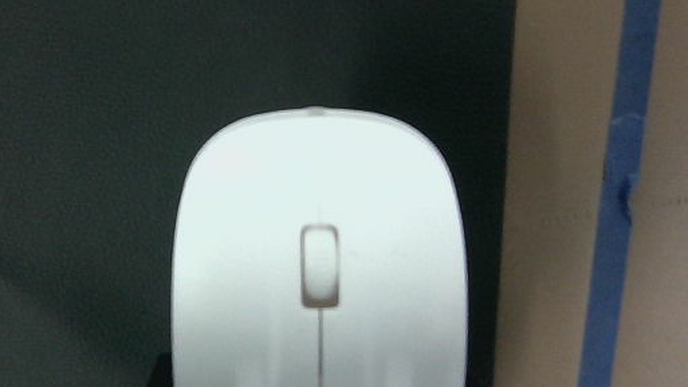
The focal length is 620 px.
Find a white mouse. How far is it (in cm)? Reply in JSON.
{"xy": [319, 273], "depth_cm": 12.5}
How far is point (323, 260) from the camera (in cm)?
12.5
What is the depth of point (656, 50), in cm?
17.7
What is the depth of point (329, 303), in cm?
12.5
